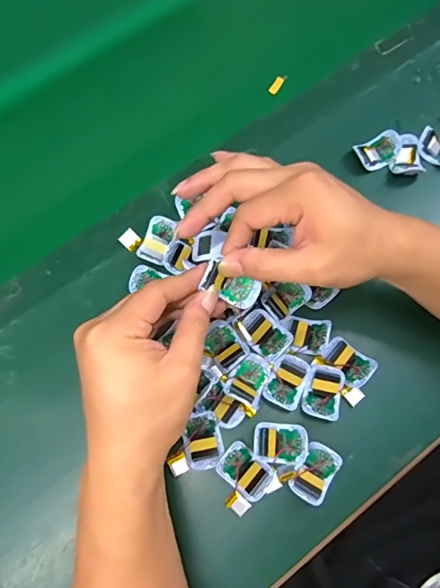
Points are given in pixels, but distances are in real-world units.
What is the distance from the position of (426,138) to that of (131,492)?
0.407 metres

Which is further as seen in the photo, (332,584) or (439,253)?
(332,584)

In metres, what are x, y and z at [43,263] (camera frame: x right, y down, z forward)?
(-0.160, -0.028, 0.402)

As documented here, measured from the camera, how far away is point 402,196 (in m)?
0.447

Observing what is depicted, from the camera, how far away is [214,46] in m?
0.838

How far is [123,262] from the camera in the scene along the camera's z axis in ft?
1.322

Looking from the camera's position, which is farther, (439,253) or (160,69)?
(160,69)

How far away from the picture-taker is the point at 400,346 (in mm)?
383

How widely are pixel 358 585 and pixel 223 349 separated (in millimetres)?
294

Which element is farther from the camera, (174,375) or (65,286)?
(65,286)

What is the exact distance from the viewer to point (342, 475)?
0.359 metres

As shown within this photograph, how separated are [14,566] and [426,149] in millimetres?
505

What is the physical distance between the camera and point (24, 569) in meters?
0.329

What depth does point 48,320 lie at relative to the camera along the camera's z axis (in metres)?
0.393

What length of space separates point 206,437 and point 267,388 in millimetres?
63

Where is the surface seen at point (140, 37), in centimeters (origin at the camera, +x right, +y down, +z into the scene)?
(-15.0, -48.5, 83.3)

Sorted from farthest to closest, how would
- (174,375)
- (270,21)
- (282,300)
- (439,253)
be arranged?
(270,21) → (282,300) → (439,253) → (174,375)

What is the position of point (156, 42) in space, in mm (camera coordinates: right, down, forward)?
(-122, -481, 844)

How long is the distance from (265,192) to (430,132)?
9.57 inches

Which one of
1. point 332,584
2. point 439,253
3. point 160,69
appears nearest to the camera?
point 439,253

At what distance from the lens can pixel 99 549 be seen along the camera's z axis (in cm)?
26.0

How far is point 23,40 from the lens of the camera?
2.340ft

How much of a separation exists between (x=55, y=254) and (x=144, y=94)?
0.618m
